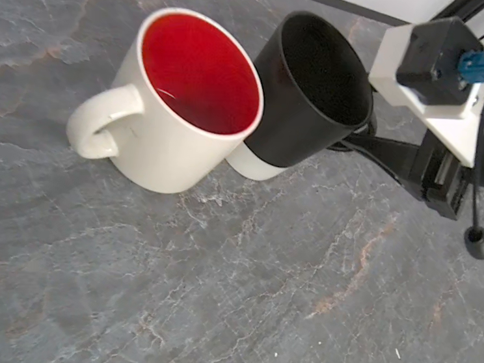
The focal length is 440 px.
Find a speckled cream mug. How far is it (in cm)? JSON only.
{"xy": [153, 98], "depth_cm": 23.5}
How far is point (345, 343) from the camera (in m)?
0.37
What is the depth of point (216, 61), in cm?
29.5
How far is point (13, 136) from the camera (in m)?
0.26
